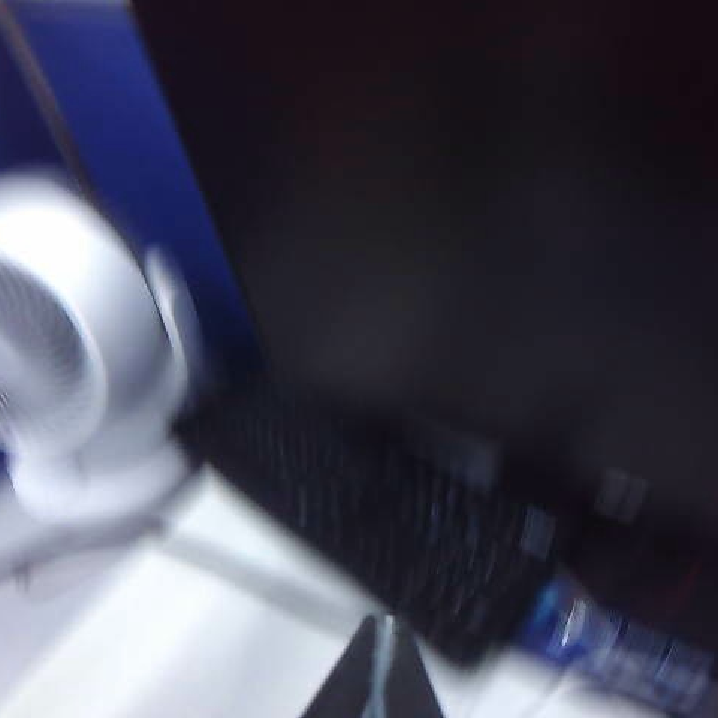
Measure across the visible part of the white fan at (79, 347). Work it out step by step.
Physical size ≈ 31.5 cm
Endpoints: (79, 198), (79, 521)
Size in pixels = 521 − 198 = 323 px
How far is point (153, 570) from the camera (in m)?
0.621
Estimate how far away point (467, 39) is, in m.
0.295
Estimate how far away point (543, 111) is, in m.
0.303
